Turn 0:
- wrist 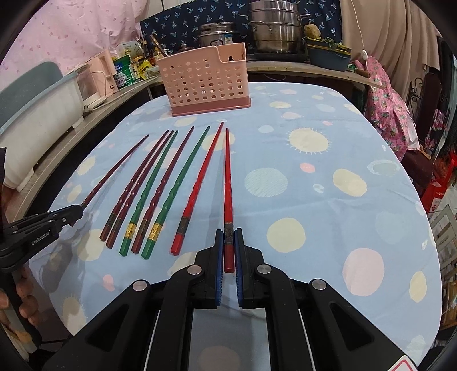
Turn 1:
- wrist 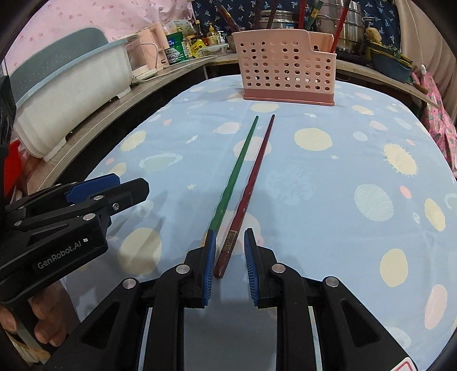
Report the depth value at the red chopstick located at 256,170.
18.6 centimetres

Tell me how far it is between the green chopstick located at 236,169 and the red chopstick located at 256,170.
2.3 centimetres

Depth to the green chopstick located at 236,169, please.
19.4 centimetres

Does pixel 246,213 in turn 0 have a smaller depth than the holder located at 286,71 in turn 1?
Yes

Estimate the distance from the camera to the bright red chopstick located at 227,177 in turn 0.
19.7 centimetres

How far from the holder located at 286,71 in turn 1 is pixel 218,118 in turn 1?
15.5 centimetres

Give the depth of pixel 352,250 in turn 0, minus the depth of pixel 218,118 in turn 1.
-16.0 centimetres

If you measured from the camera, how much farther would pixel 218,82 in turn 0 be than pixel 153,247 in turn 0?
15.0 centimetres

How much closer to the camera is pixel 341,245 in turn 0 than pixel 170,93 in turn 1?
46.7 centimetres

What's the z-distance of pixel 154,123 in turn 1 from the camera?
33.8 centimetres

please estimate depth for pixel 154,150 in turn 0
28.6 centimetres

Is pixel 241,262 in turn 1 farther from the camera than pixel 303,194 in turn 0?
No

